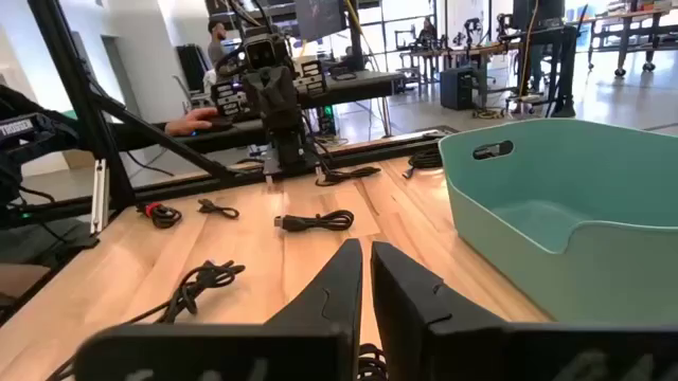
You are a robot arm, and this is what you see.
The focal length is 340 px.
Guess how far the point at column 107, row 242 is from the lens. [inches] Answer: approx. 23 in
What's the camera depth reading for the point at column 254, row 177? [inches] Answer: approx. 30 in
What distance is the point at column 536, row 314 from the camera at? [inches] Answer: approx. 12 in
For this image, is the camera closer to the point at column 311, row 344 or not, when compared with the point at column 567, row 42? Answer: yes
